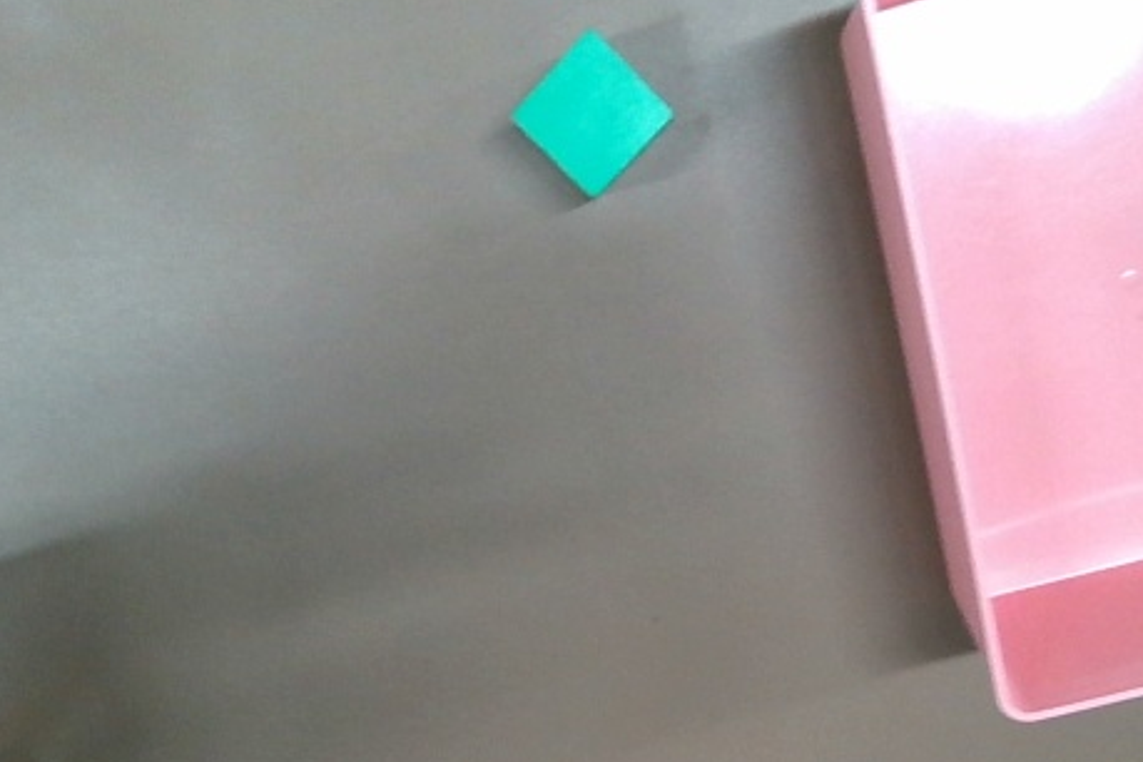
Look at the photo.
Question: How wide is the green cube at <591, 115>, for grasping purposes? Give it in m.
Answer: 0.049 metres.

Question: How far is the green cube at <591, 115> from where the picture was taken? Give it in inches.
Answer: 15.7 inches.

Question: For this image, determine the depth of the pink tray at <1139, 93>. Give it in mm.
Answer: 434 millimetres.

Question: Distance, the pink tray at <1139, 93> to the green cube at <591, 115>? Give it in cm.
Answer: 25.1 centimetres.

